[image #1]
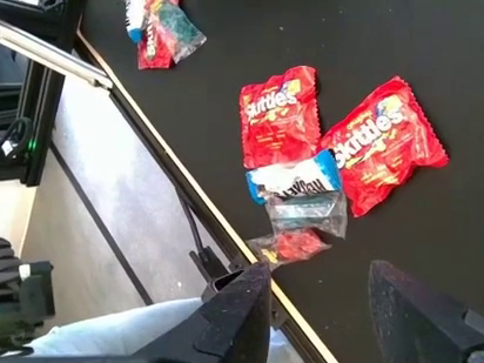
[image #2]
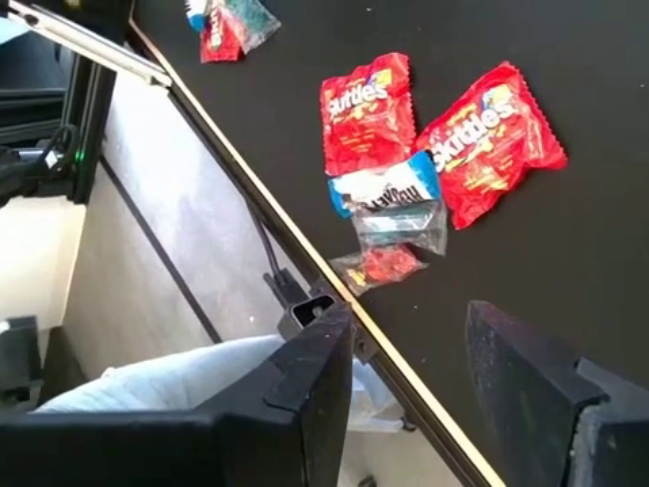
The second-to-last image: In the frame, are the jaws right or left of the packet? left
